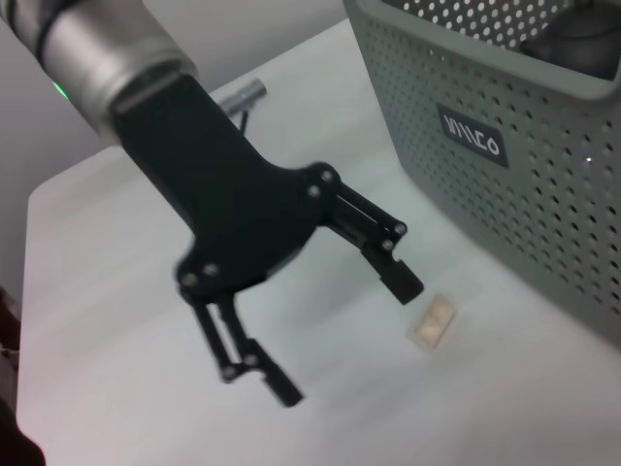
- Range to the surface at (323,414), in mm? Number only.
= 335
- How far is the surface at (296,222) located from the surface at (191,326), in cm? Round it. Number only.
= 22
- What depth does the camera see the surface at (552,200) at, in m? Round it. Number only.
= 0.27
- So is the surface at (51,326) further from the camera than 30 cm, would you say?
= yep
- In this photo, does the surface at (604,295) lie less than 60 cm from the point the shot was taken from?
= yep
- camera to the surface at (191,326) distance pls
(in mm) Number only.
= 432
